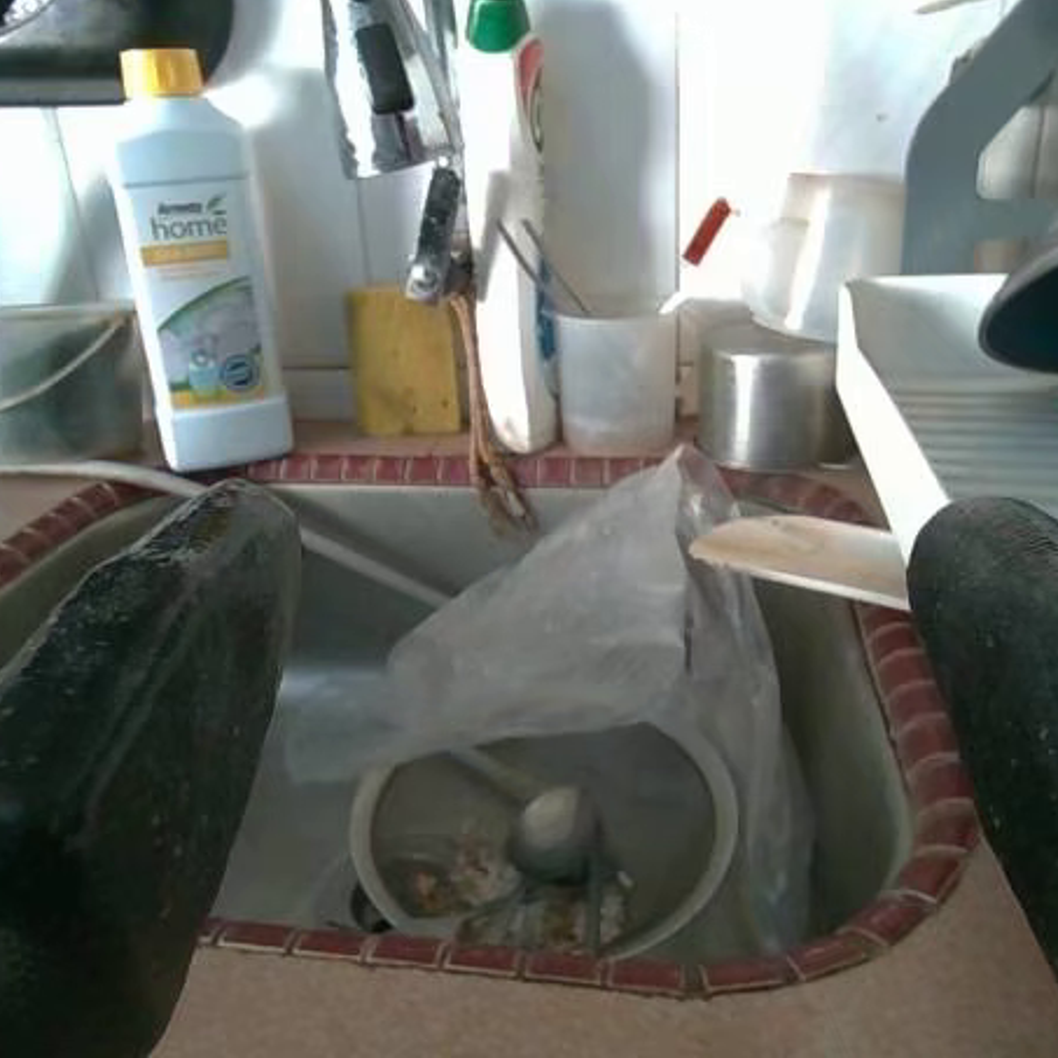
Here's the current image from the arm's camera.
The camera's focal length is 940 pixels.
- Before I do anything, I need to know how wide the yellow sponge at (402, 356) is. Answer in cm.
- It measures about 6.2 centimetres.
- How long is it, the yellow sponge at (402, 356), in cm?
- I'd guess 8.7 centimetres.
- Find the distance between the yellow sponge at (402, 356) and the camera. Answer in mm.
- It's 566 millimetres away.
